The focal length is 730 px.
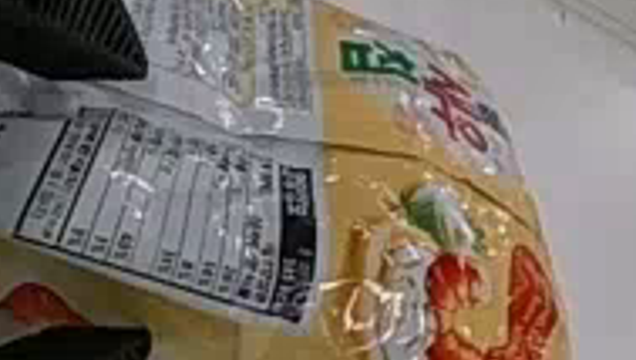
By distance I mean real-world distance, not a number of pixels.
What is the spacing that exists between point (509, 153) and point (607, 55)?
32.0 cm

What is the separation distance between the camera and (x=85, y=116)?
180 millimetres

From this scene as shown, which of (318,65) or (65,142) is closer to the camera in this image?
(65,142)

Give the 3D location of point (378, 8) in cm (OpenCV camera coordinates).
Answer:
(3.4, -9.5, 40.5)

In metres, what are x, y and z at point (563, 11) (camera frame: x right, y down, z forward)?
(0.188, -0.128, 0.544)

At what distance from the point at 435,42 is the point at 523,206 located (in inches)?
7.56

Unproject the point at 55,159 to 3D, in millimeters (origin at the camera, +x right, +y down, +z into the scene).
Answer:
(-57, -4, 167)

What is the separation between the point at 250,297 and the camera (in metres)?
0.17

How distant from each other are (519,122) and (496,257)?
214 mm

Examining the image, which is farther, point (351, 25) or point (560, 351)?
point (351, 25)

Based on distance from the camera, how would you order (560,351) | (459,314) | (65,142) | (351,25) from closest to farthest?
(65,142)
(459,314)
(560,351)
(351,25)

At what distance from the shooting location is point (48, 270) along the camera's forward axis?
0.19 metres

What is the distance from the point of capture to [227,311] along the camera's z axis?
0.17m

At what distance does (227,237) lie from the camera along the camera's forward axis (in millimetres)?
173

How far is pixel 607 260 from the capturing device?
369 millimetres

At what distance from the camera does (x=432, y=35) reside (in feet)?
1.36

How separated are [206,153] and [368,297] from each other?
55 mm

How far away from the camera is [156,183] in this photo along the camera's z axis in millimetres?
174

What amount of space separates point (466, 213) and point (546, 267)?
42 mm

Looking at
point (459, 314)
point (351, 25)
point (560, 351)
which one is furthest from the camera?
point (351, 25)

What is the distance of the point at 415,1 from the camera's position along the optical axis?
0.43 meters

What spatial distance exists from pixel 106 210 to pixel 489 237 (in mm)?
111

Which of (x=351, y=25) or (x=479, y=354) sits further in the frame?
(x=351, y=25)
